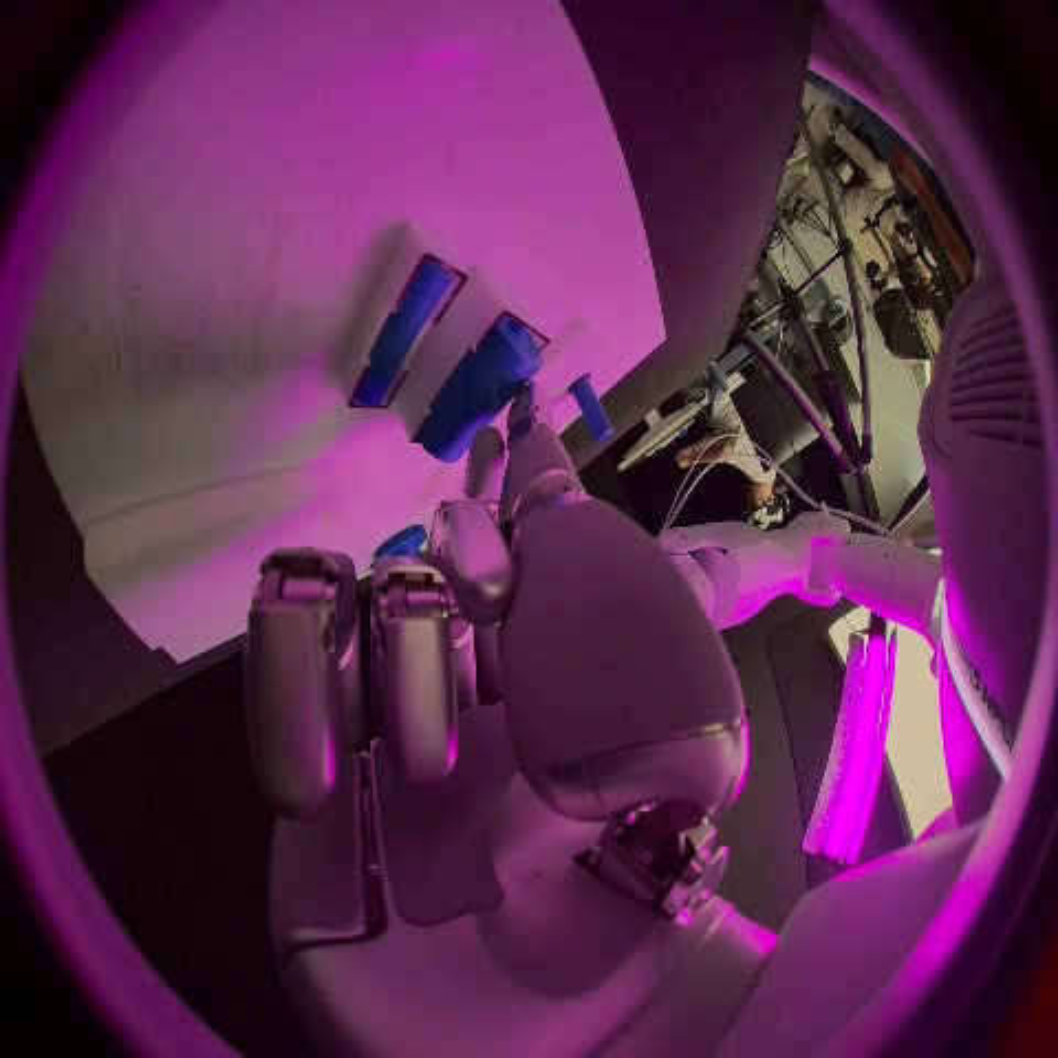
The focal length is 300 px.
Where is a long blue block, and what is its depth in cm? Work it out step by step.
Position in the image: (474, 391)
Edge pixels: (426, 448), (531, 329)
Size in the image = √((531 − 426)² + (448 − 329)²) = 159 px
True size ≈ 6.2 cm
Depth = focal length × true size / size in the image = 300 × 6.2 / 159 = 11.7 cm
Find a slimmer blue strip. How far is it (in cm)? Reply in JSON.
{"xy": [404, 325], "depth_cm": 8.2}
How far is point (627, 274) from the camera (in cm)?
14.1
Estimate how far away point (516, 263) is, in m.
0.100
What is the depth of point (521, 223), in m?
0.085
